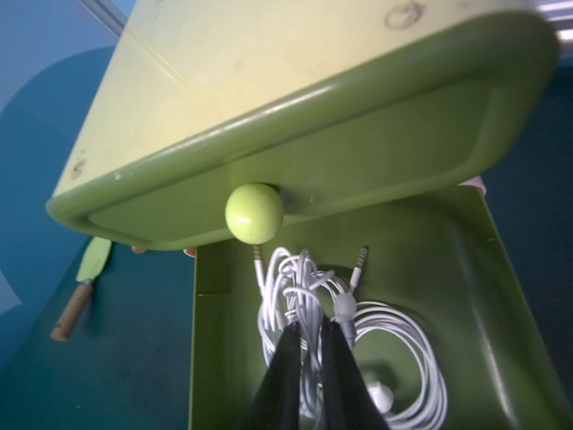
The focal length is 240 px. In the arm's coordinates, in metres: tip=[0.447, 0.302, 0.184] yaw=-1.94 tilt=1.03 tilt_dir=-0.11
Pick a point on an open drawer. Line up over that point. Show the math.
Open drawer: pixel (462, 261)
Spot straight below the gripper: (303, 342)
Gap right in the picture ≈ 0.077 m
Gap up in the picture ≈ 0.046 m
Picture right, in the arm's axes = (cos(yaw), sin(yaw)) = (cos(-1.94), sin(-1.94)) = (-0.361, -0.933)
Picture up, in the arm's axes = (-sin(yaw), cos(yaw)) = (0.933, -0.361)
Move = gap right * picture right + gap up * picture up = 0.077 * (-0.361, -0.933) + 0.046 * (0.933, -0.361) = (0.015, -0.088) m
New position = tip + move = (0.447, 0.302) + (0.015, -0.088) = (0.462, 0.214) m
Length of the move = sqrt(0.015^2 + (-0.088)^2) = 0.089 m
Lined up to begin with (within 0.02 m)? 0.089 >= 0.02, so no
